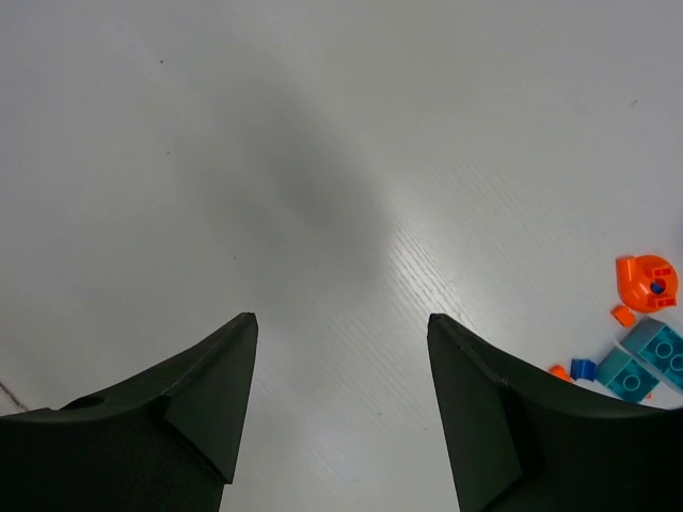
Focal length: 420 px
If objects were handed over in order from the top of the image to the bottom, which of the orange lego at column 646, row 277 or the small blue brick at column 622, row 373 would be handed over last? the small blue brick
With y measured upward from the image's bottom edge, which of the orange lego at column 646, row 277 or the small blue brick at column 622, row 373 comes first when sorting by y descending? the orange lego
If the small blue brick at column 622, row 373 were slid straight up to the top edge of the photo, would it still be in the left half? no
